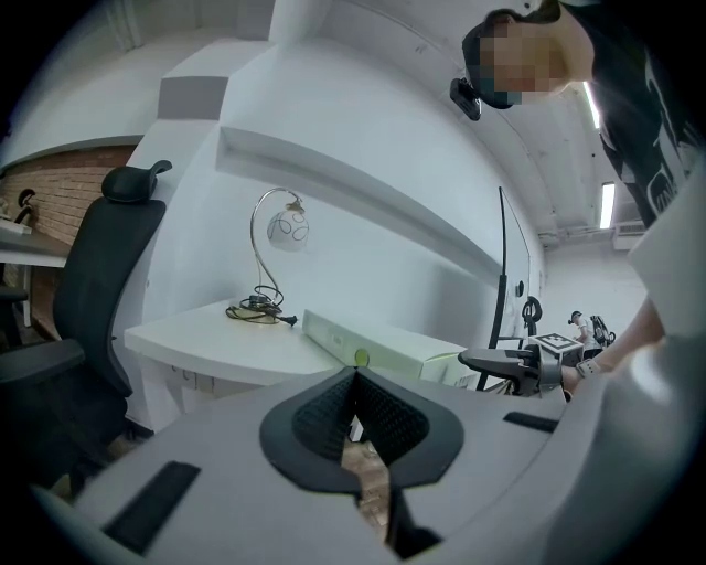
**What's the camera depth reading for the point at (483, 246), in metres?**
1.190 meters.

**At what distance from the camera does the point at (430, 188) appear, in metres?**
0.927 meters.

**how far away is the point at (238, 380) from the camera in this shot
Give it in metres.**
0.169 meters.

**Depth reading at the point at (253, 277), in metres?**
0.692 meters.

